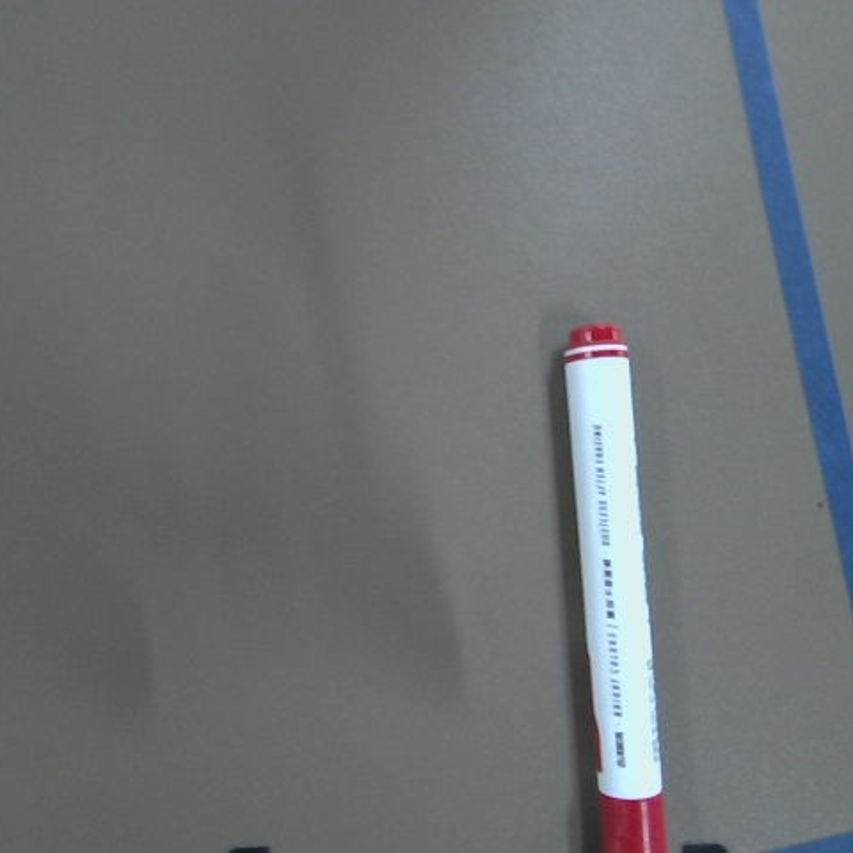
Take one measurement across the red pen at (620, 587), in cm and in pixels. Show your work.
Real size ≈ 1.4 cm
Edge pixels: (583, 591), (645, 586)
Apparent size = √((645 - 583)² + (591 - 586)²) = 62 px
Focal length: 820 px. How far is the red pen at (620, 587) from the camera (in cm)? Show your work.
Depth = focal length × real size / apparent size = 820 × 1.4 / 62 = 18.5 cm
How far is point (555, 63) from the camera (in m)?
0.210
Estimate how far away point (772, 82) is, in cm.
21.5
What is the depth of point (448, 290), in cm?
20.4
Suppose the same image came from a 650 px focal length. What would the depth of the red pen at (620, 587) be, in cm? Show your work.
Depth = focal length × real size / apparent size = 650 × 1.4 / 62 = 14.7 cm
